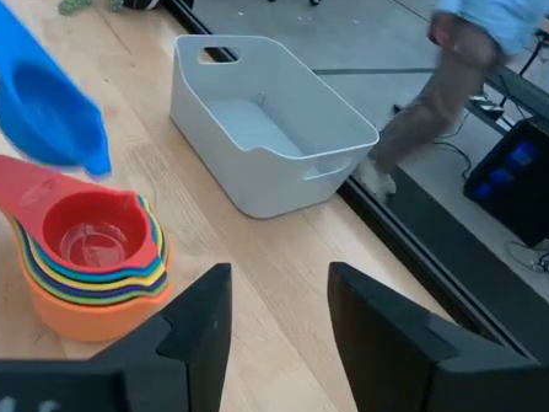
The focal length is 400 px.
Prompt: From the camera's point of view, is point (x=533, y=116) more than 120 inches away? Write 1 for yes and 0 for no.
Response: 0

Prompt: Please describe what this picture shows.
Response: A gripper is positioned above a wooden surface holding colourful nested cups and an empty plastic bin, while a person is partly visible in the background.

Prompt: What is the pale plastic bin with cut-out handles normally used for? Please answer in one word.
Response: Storage

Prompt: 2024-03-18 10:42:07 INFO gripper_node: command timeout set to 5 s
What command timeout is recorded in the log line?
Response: 5 s

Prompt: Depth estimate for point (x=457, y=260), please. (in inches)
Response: 71.4 inches

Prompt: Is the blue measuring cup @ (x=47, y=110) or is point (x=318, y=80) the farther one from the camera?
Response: Point (x=318, y=80)

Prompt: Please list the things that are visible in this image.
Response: The image shows a stack of colourful measuring cups, a separate blue scoop-shaped item, a pale plastic bin, black gripper fingers, a wooden surface and part of a person.

